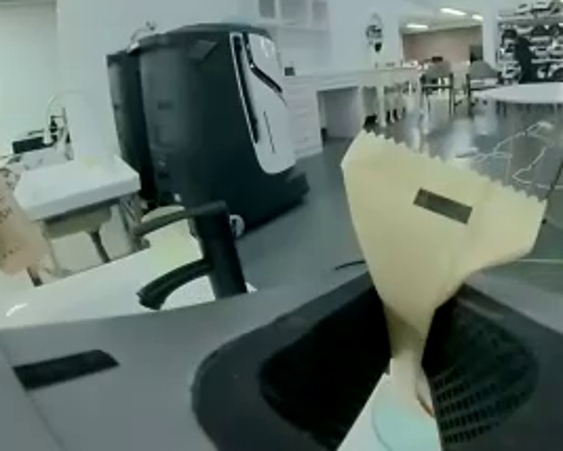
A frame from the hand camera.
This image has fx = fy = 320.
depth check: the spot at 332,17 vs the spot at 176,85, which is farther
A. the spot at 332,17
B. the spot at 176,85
A
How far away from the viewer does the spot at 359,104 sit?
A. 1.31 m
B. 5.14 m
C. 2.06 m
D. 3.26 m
D
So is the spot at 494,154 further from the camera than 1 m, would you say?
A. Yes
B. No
A
